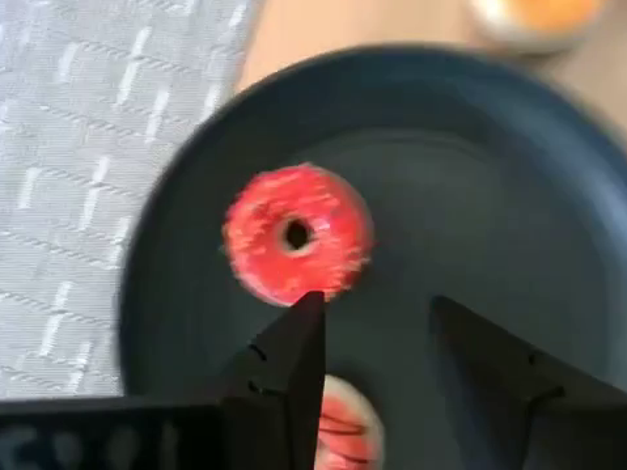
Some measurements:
Q1. Say the move that gets the fingers lined up with the paler small donut at column 340, row 419.
A1. Go 1.1 centimeters to the left and 6.5 centimeters down.

Q2. After going 3 centimeters forward, am I still short of the black plate at column 602, row 221? True or false?
A2. True

Q3. gripper pushed 9.4 centimeters where it points... still short of the red donut at column 299, row 235? True or false?
A3. False

Q4. How far above or below the gripper's pointing line does the black plate at column 602, row 221 sit in the in-hand camera?
A4. Estimate: 0.5 centimeters up.

Q5. How far in front of the end effector tip, along its axis, is the paler small donut at column 340, row 419?
A5. Something like 3.2 centimeters.

Q6. Need the left-right offset of the red donut at column 299, row 235 wrt the fingertips.
A6. 2.8 centimeters to the left, more or less.

